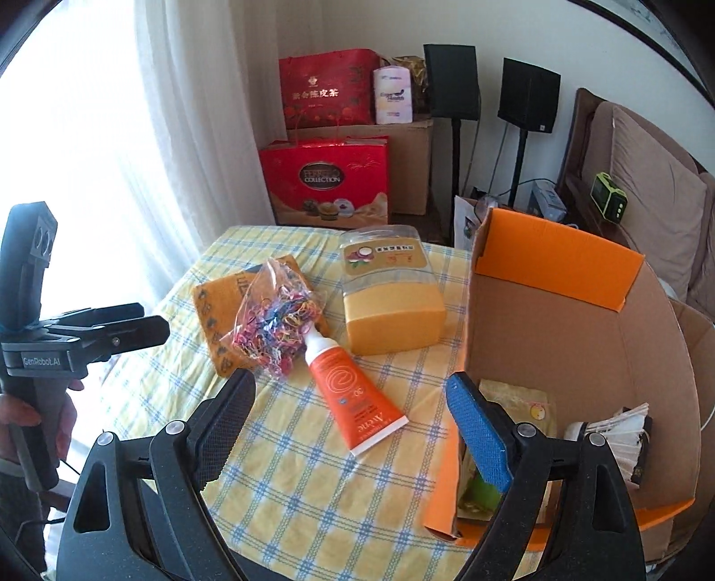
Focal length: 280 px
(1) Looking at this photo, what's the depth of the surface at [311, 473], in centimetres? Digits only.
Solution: 18.6
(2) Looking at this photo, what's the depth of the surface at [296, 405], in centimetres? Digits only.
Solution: 23.0
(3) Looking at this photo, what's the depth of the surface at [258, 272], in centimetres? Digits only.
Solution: 29.6
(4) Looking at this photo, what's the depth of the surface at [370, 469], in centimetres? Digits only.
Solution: 18.6
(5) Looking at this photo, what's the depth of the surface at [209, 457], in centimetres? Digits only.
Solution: 6.3
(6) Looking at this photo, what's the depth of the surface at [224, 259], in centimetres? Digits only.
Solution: 39.3
